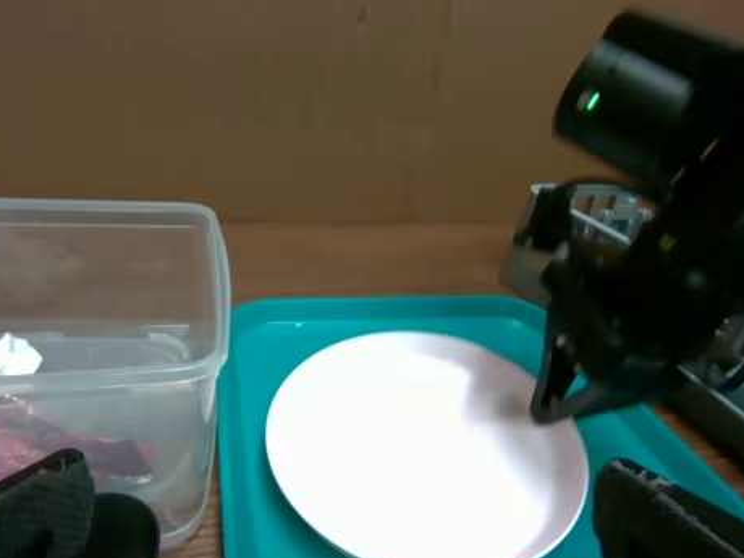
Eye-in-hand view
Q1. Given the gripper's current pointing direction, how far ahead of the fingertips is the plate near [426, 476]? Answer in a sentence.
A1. Along the tool axis, the plate near [426, 476] sits beyond the tool tip by 16.0 cm.

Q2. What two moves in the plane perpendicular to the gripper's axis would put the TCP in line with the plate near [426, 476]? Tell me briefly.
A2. It's 4.8 cm to the right and 16.2 cm down.

